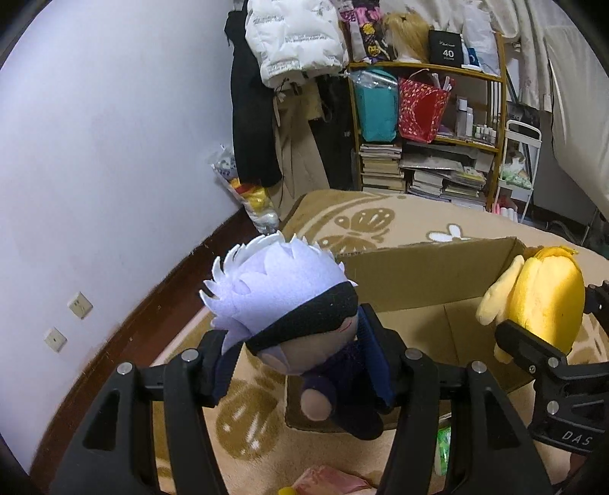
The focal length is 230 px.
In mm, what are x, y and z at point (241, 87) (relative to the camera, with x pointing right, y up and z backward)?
(-242, 649, -763)

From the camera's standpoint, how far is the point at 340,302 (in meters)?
0.095

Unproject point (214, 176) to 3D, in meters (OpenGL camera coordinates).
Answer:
(-0.424, 0.353, -1.054)

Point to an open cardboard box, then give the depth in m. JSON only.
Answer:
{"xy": [415, 278], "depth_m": 0.222}

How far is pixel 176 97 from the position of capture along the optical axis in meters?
0.740

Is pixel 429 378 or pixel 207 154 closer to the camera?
pixel 429 378

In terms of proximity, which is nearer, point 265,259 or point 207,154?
point 265,259

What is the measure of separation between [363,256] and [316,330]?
0.429 feet

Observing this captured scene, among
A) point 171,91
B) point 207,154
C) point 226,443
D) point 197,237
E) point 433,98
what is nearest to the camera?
point 226,443

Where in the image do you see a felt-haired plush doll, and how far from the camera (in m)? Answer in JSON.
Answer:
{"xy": [289, 305], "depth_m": 0.088}

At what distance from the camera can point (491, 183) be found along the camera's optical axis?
796mm

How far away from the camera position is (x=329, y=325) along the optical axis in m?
0.090

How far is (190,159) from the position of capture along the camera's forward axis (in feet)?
2.989

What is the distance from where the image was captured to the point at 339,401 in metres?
0.083

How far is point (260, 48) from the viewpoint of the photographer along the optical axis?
52.4 cm

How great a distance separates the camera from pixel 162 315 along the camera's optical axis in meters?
0.926

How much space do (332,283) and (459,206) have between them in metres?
0.483

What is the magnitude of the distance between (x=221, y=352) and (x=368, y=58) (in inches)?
42.18

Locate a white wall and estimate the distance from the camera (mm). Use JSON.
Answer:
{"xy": [113, 152], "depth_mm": 611}

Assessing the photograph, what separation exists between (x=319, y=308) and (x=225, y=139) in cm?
115.7
